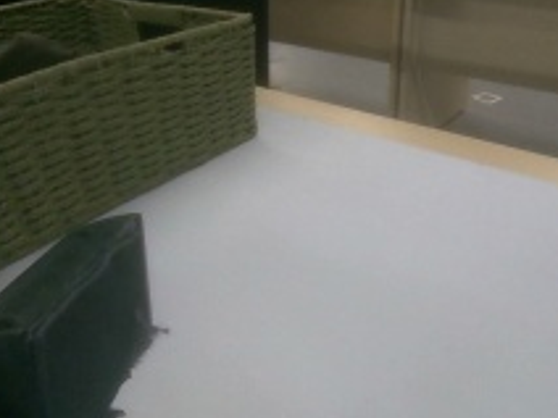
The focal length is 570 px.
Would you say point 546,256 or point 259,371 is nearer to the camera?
point 259,371

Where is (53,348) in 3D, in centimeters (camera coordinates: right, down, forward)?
(-2.6, 1.6, 6.9)

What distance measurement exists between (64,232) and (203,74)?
0.557 ft

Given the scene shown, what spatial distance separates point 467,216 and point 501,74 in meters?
1.36

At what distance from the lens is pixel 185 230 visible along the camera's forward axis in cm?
43.4

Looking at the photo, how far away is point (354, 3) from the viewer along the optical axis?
177.2cm

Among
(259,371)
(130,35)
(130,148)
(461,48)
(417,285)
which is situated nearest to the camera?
(259,371)

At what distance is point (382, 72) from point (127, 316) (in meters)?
2.15

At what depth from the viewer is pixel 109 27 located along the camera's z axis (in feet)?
2.10

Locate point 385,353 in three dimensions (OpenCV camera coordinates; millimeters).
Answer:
(59, 80, 313)

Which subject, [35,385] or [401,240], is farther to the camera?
[401,240]

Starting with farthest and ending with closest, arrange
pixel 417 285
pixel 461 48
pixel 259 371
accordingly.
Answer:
pixel 461 48, pixel 417 285, pixel 259 371

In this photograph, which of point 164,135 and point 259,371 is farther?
point 164,135

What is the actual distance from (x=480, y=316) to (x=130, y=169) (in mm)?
278

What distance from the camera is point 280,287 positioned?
0.37 m

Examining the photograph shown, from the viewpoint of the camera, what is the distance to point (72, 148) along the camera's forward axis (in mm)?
406

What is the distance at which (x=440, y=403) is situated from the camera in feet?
0.92

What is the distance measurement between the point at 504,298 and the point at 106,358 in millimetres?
315

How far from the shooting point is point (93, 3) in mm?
639

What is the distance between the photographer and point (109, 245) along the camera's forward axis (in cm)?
8.6

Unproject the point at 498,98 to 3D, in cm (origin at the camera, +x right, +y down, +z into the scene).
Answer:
(97.9, -49.2, 248.8)

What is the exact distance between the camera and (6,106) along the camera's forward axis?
36.4 centimetres

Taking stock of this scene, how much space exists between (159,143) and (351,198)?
0.16 meters
